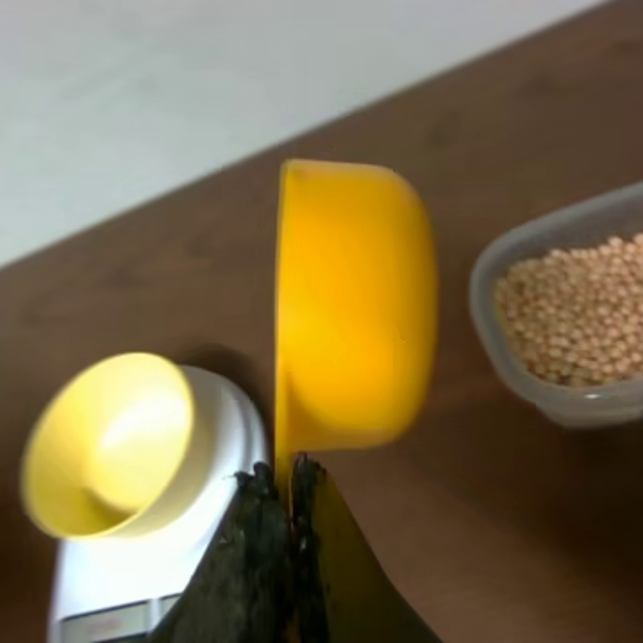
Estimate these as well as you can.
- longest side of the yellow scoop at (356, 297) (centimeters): 5
